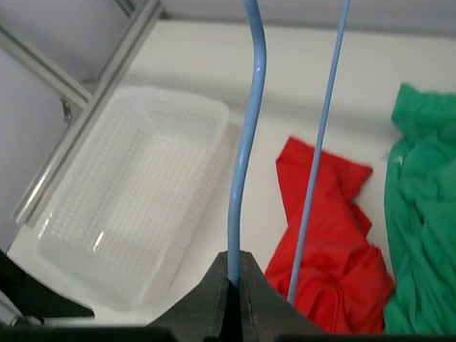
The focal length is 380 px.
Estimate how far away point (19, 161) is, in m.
0.817
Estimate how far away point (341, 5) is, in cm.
65.9
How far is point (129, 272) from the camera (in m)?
0.655
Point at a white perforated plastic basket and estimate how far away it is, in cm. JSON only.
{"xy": [115, 229], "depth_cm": 70.1}
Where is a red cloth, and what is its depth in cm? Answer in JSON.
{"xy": [344, 288], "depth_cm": 45.7}
